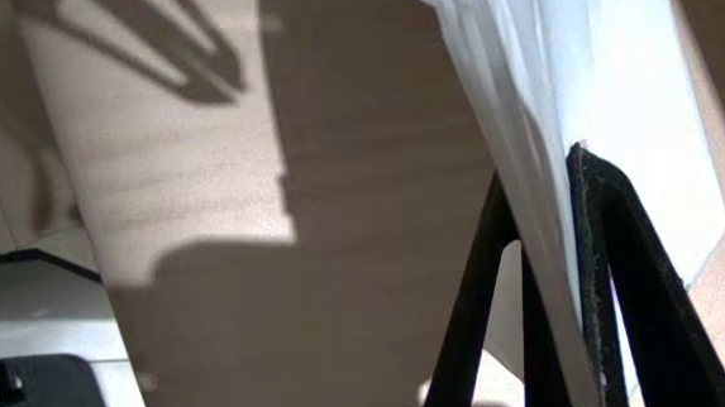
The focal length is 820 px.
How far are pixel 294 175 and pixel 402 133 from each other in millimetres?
36

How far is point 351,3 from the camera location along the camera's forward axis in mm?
268

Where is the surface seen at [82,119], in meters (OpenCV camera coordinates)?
(-0.082, -0.025, 0.257)

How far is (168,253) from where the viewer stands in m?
0.250

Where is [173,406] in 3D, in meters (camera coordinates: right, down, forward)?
(-0.052, 0.057, 0.240)

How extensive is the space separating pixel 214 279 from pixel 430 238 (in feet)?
0.215

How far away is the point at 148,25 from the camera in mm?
262

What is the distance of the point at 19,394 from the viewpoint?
0.787m

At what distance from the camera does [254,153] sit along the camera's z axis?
0.256 m

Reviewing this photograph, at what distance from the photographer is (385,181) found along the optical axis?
0.256 meters

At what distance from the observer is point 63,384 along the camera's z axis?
767 mm

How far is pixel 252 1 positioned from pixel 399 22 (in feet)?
0.153

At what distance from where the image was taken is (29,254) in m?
0.798

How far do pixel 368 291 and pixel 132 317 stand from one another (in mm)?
68

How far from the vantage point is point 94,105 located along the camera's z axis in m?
0.258

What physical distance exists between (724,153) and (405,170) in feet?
0.368

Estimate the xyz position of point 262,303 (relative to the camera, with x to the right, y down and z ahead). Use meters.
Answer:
(-0.028, 0.030, 0.248)

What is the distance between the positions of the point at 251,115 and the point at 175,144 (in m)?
0.024
